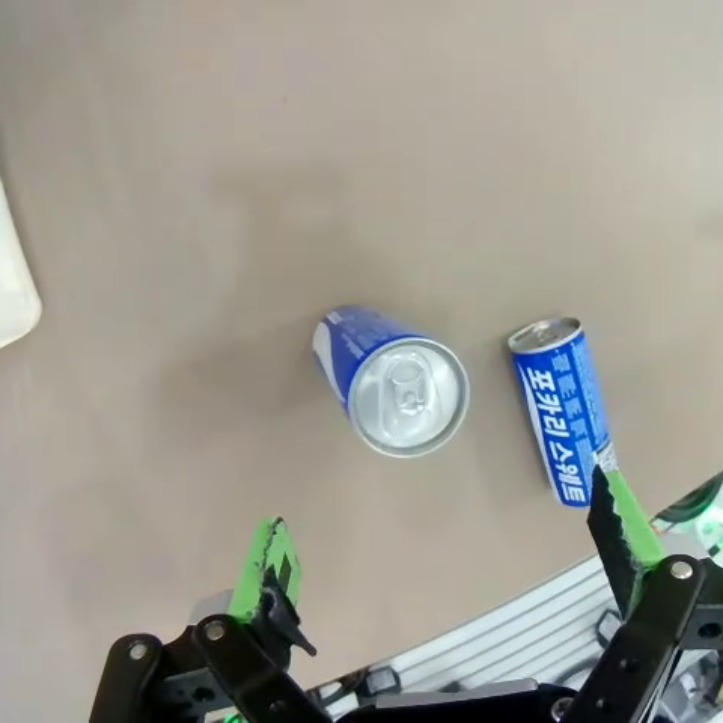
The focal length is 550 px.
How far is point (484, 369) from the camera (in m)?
0.378
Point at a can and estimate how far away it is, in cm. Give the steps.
Location: (398, 383)
Edge pixels: (359, 432), (412, 330)
Size in the image = sqrt((412 - 359)^2 + (432 - 330)^2) = 115 px
Real size: about 4.6 cm
Depth = focal length * real size / size in the image = 550 * 4.6 / 115 = 22.0 cm
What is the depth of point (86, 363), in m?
0.301
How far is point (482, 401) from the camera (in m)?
0.383
